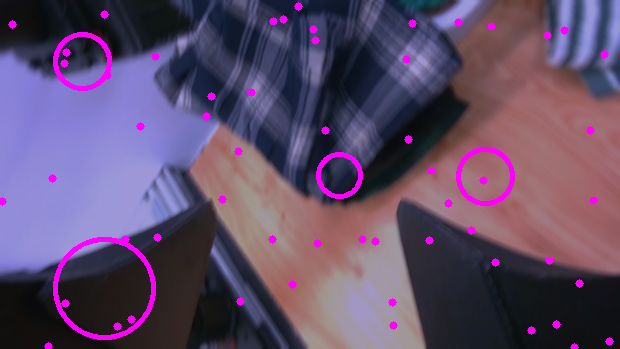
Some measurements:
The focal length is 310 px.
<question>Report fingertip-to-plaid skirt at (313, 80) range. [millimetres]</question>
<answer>161</answer>
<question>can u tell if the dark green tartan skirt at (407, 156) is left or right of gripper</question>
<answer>right</answer>
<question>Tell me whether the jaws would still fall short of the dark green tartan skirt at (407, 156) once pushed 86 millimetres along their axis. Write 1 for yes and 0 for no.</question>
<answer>1</answer>
